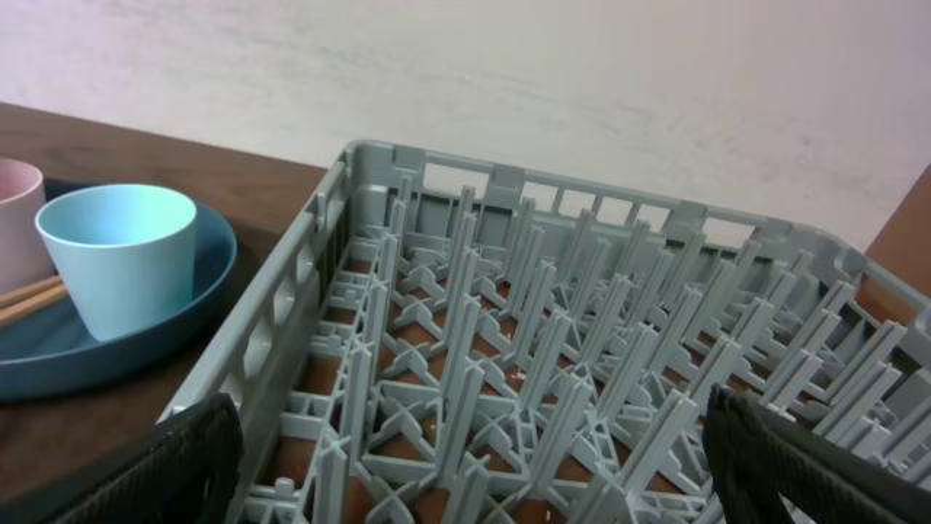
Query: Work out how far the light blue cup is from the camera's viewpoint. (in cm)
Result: 29.2
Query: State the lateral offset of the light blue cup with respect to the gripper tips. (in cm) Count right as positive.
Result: -21.8
